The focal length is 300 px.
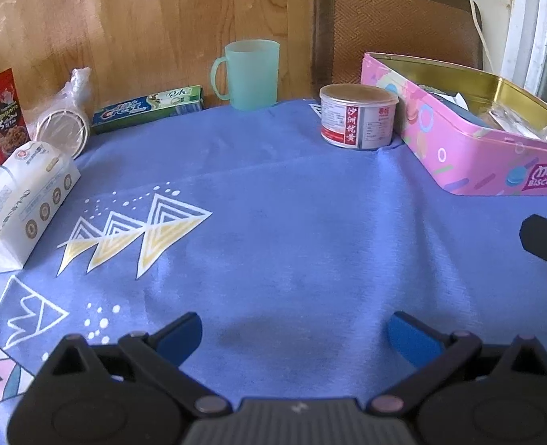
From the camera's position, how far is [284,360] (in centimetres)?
14.3

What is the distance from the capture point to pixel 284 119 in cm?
37.3

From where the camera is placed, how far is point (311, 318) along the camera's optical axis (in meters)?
0.160

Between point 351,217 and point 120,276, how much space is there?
176mm

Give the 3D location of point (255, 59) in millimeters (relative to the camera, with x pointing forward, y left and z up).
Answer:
(379, 29, 233)

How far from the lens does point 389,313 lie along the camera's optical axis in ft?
0.502

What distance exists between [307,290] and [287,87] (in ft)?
1.413

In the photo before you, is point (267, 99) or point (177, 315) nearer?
point (177, 315)

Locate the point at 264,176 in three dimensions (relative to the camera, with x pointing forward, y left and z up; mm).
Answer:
(268, 8, 41)

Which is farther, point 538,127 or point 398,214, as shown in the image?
point 538,127

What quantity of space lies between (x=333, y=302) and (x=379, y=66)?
0.333 meters

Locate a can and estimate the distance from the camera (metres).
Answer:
(357, 116), 0.277 metres

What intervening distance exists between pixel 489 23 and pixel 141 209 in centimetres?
74.1

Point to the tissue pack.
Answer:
(22, 206)

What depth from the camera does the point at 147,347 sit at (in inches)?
3.22

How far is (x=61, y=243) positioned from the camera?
22.3cm

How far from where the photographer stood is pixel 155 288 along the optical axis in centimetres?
18.3

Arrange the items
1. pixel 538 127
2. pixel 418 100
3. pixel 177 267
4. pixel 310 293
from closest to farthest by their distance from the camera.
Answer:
pixel 310 293 → pixel 177 267 → pixel 418 100 → pixel 538 127

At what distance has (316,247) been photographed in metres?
0.199
